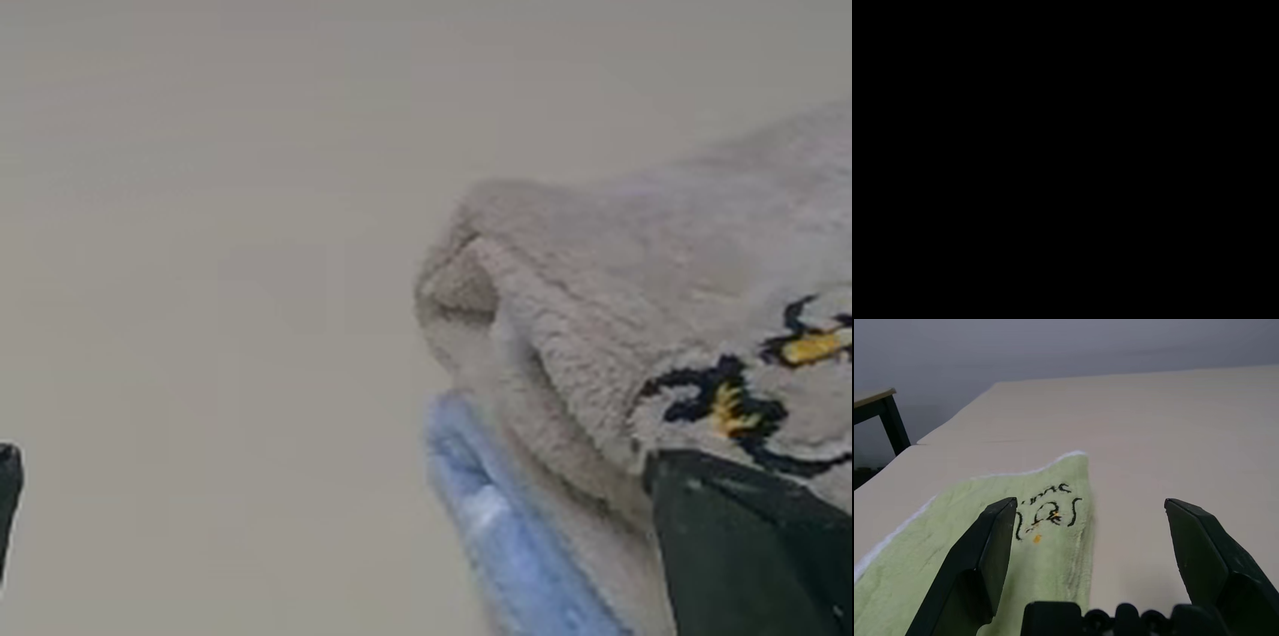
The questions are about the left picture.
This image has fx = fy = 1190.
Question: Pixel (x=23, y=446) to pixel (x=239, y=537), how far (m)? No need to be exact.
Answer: approx. 0.07 m

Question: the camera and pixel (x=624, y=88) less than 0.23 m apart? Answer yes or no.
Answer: no

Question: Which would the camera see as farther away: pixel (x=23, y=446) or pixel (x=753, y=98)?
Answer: pixel (x=753, y=98)

